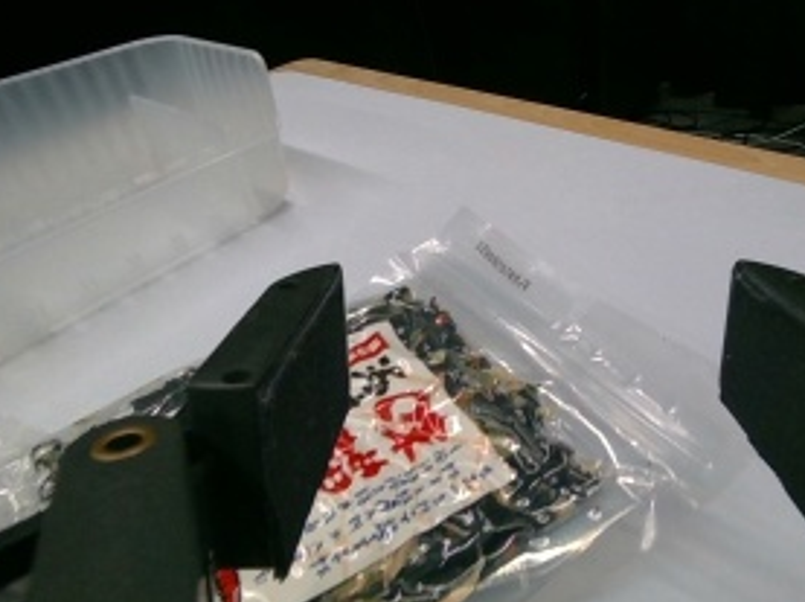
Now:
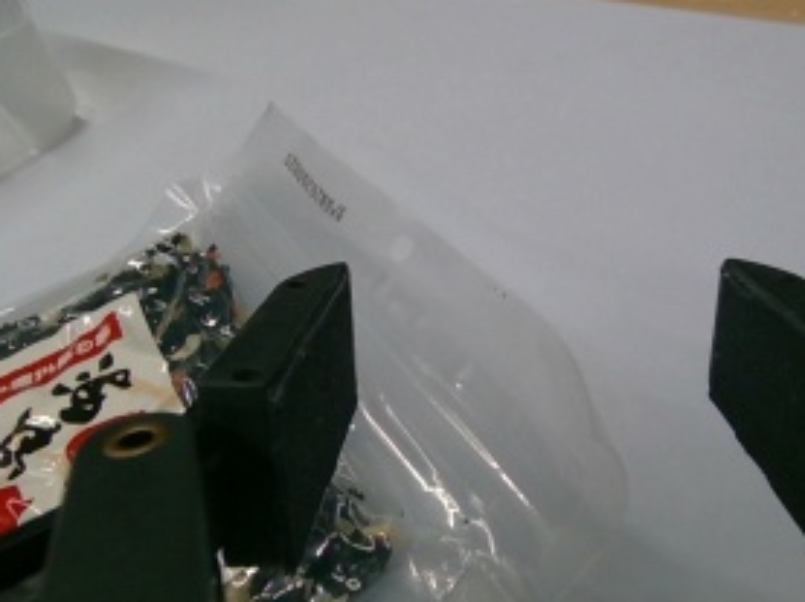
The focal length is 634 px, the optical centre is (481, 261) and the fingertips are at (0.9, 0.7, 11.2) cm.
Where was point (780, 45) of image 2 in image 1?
out of view
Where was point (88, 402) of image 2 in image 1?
[379, 383]
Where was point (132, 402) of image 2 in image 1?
[410, 386]
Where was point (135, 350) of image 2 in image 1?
[401, 356]
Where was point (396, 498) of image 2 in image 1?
[600, 452]
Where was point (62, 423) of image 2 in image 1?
[364, 394]
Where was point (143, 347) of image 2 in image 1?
[406, 355]
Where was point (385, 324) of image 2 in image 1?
[572, 356]
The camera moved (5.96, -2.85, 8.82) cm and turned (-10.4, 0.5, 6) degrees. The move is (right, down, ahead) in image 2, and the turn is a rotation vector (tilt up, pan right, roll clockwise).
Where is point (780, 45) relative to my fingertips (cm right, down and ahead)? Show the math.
In image 1: out of view, so can't triangulate
Depth by eye: about 25.1 cm
Right of the camera = (x - centre x) * depth / focal length = (780 - 481) * 25.1 / 634 = 11.8 cm
Down from the camera = (y - centre y) * depth / focal length = (45 - 261) * 25.1 / 634 = -8.6 cm
Offset = (right, down, depth) - fingertips = (11.8, -8.6, 25.1) - (0.9, 0.7, 11.2) = (10.9, -9.3, 13.9) cm
Would closing now pinch that exact spot? no
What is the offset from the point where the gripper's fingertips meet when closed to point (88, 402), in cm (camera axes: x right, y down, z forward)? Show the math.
In image 1: (379, 383)
Lens distortion: small
With the camera's turn undone = (379, 383) rotated by (10.4, -0.5, -6) degrees = (382, 277)
Disparity in x = 382 - 88 = 294 px
Pixels from centre = 382 - 481 = -99 px
Depth = (focal length * move right - pixels from centre * move ahead) / disparity = (634 * 5.96 - (-99) * 8.82) / 294 = (3778.64 - (-873.18)) / 294 = 4651.82 / 294 = 15.8 cm
Right of the camera = (x - centre x) * depth / focal length = (88 - 481) * 15.8 / 634 = -9.8 cm
Down from the camera = (y - centre y) * depth / focal length = (402 - 261) * 15.8 / 634 = 3.5 cm
Offset = (right, down, depth) - fingertips = (-9.8, 3.5, 15.8) - (0.9, 0.7, 11.2) = (-10.7, 2.8, 4.6) cm
Would closing now pinch that exact spot? no
